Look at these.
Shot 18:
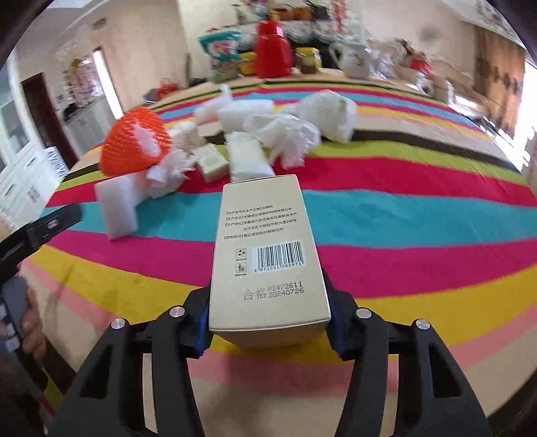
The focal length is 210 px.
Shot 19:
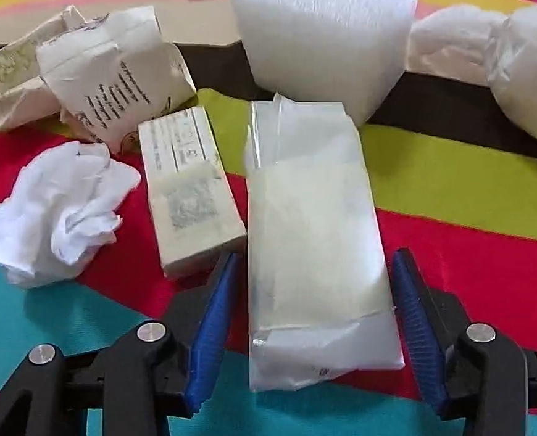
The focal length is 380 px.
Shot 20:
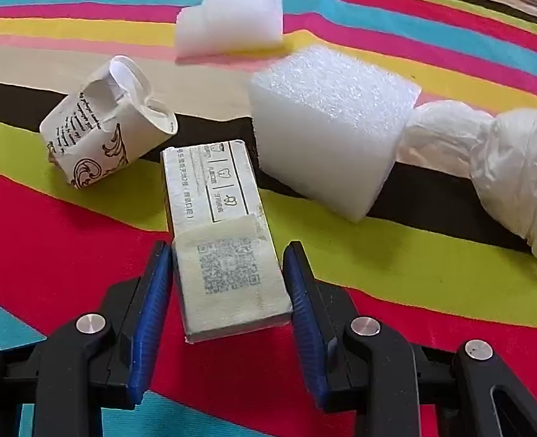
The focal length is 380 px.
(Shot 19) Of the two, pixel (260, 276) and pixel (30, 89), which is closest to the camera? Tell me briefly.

Pixel (260, 276).

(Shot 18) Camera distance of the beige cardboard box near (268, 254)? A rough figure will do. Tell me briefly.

About 10 cm from the camera.

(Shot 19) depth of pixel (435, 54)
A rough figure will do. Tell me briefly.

Around 17 cm.

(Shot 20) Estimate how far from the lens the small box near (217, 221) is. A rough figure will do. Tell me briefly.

Maybe 12 cm.

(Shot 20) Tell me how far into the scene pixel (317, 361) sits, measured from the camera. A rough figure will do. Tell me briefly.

8 cm.

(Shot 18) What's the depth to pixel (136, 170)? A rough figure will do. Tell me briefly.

Maybe 19 cm.

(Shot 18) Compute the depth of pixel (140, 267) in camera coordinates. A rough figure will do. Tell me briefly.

Roughly 16 cm.

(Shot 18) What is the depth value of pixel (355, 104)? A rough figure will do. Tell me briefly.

Around 37 cm.

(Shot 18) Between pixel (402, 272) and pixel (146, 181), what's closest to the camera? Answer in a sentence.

Pixel (402, 272) is nearer.

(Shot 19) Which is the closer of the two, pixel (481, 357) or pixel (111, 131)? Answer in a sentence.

Pixel (481, 357) is closer.

